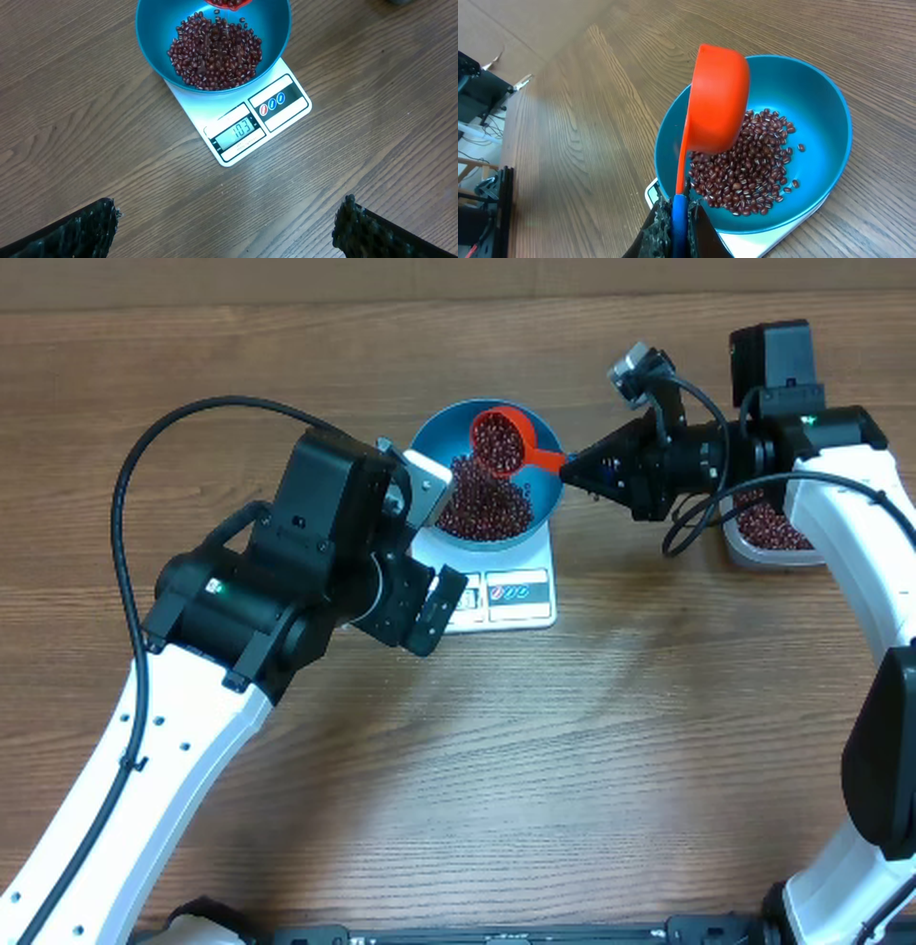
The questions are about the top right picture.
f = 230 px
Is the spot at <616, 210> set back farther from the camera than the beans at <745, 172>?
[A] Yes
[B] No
[A] Yes
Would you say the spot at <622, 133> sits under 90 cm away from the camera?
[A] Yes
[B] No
[A] Yes
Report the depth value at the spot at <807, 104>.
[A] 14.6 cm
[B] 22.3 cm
[B] 22.3 cm
